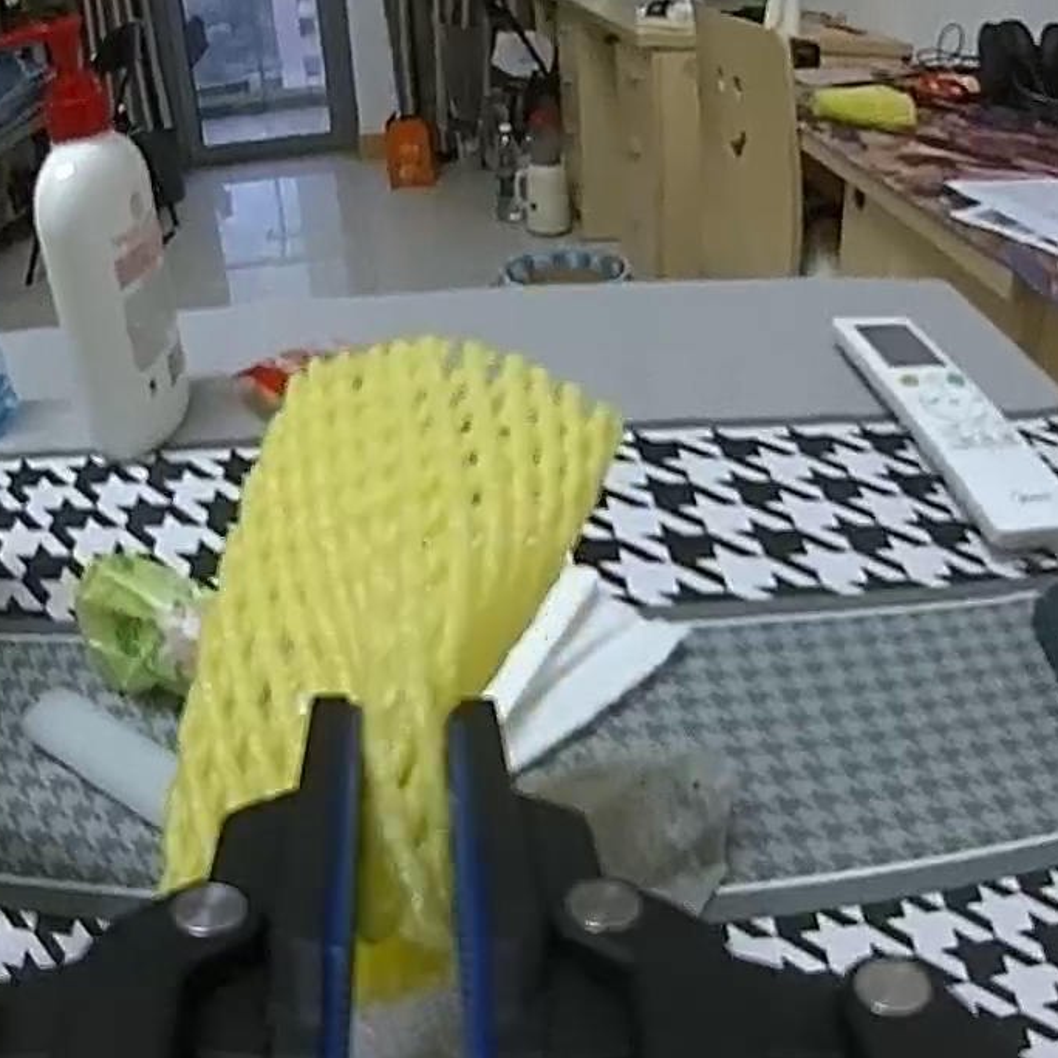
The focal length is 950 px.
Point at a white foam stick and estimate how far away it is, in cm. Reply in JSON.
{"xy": [107, 760], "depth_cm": 26.6}
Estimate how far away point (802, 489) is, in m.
0.364
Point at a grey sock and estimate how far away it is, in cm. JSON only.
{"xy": [633, 806], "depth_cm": 22.0}
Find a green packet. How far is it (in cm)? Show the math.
Position in the image: (130, 628)
Opposite edges: (123, 694), (149, 554)
Span in the image = sqrt((149 - 123)^2 + (694 - 554)^2) = 142 px
Real span ≈ 4.7 cm
Distance = focal length * real span / span in the image = 950 * 4.7 / 142 = 31.4 cm
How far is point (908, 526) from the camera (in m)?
0.337
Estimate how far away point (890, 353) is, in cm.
42.0
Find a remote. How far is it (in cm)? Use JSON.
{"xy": [965, 427], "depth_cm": 35.7}
